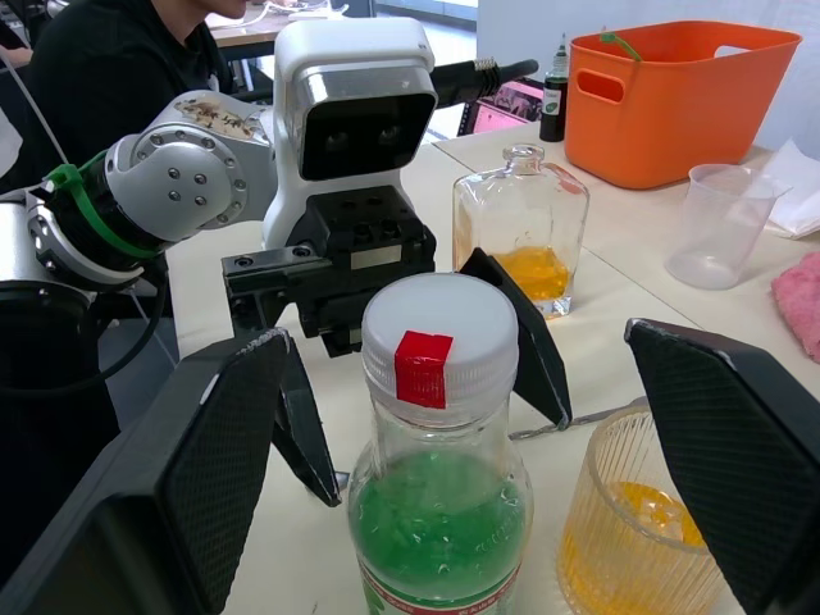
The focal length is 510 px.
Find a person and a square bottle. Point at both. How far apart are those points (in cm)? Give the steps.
Person: at (128, 51), depth ≈ 82.4 cm
Square bottle: at (523, 244), depth ≈ 38.0 cm
Gap in the image plane ≈ 66.6 cm
Depth gap = 82.4 − 38.0 = 44.4 cm
Straight-line distance = √(gap in the image plane² + depth gap²) = √(66.6² + 44.4²) = 80.0 cm
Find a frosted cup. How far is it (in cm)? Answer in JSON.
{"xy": [711, 224], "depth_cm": 42.7}
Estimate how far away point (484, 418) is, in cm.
12.0
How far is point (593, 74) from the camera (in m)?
0.590
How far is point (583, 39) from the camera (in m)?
0.630
